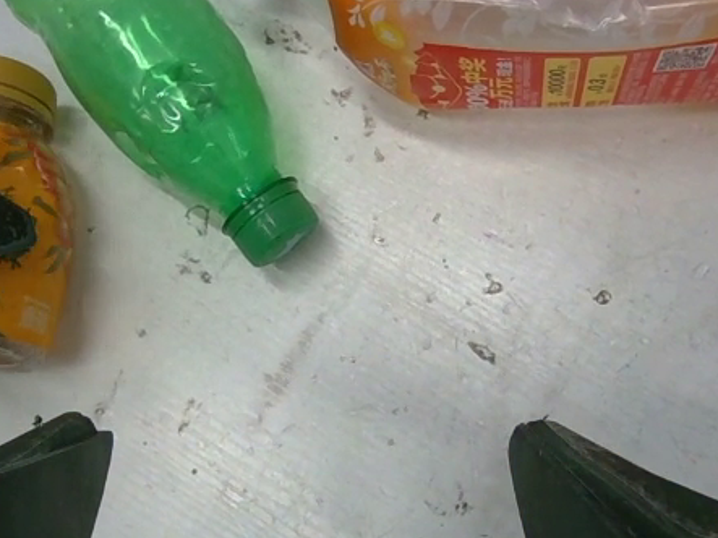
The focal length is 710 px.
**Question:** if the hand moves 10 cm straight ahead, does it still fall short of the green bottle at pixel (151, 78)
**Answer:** Yes.

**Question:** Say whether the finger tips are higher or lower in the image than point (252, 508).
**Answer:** Higher.

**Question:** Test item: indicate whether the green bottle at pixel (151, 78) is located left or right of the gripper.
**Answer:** left

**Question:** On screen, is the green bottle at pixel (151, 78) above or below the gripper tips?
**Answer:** Above.

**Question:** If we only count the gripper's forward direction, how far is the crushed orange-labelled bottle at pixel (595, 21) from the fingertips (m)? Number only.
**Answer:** 0.106

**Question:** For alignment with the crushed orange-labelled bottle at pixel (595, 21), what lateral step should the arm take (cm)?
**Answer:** right by 7.8

